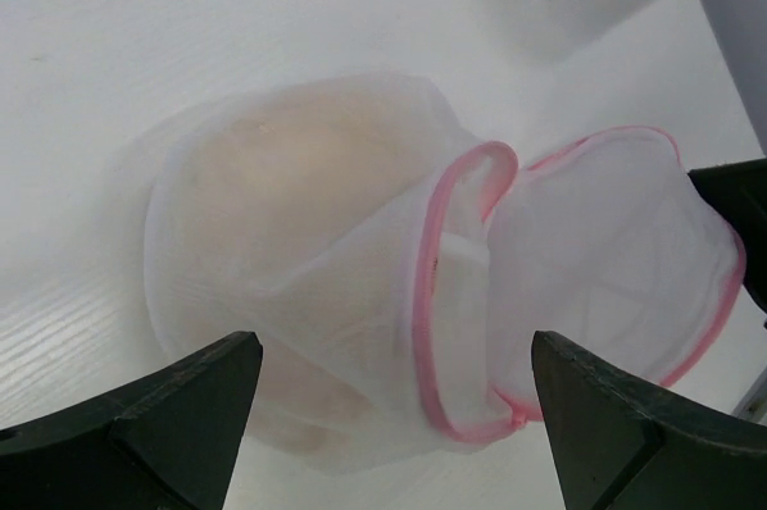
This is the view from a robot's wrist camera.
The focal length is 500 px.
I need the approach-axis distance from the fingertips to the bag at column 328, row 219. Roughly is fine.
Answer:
approx. 11 centimetres
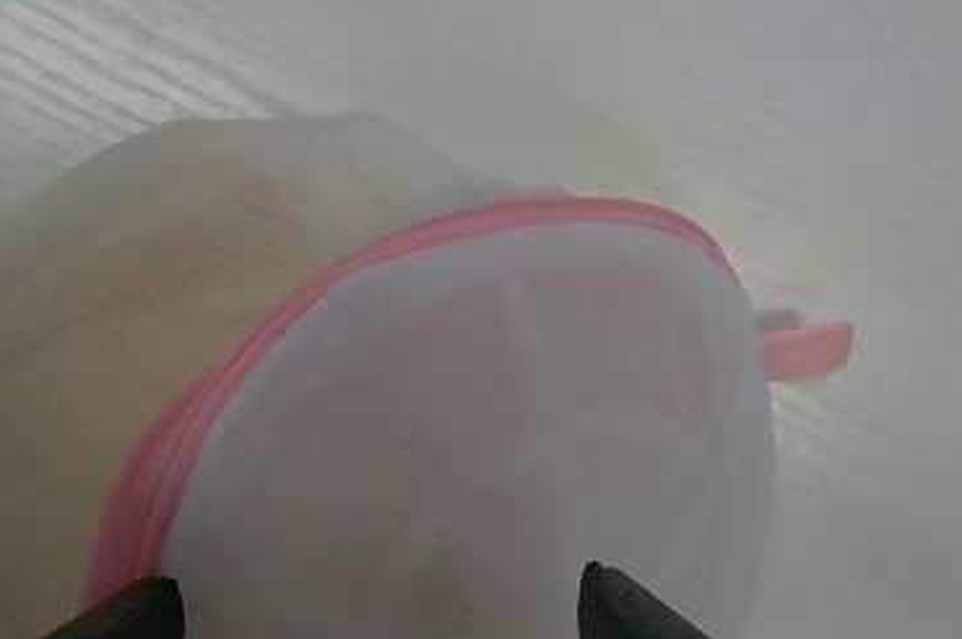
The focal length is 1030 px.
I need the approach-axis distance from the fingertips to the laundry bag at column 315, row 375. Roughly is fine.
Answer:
approx. 8 centimetres
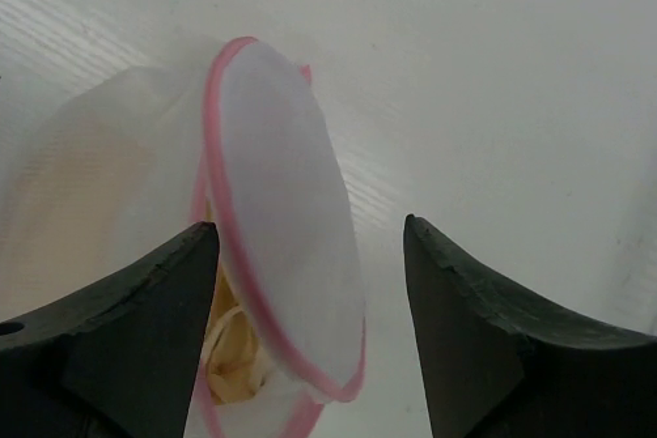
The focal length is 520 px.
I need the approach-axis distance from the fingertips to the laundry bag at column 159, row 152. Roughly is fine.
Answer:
approx. 10 centimetres
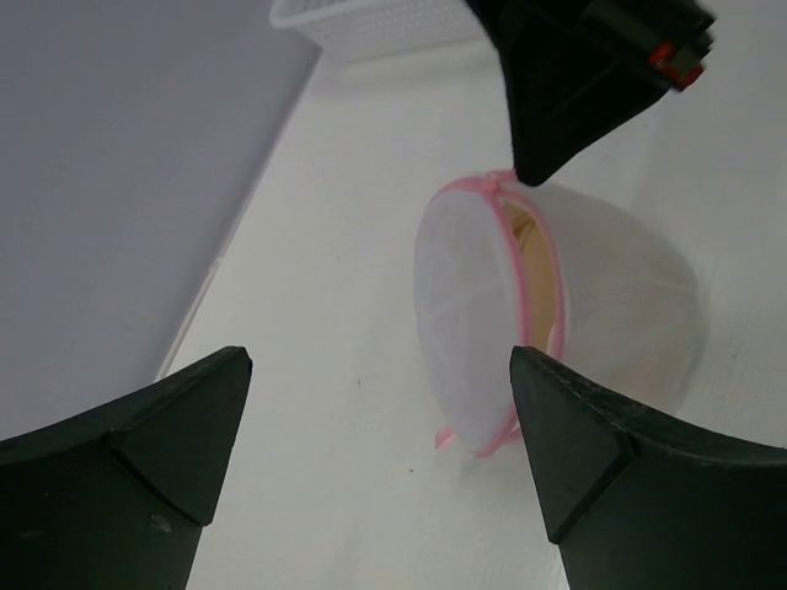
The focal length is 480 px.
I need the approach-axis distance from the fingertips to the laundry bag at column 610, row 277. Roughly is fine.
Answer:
approx. 16 centimetres
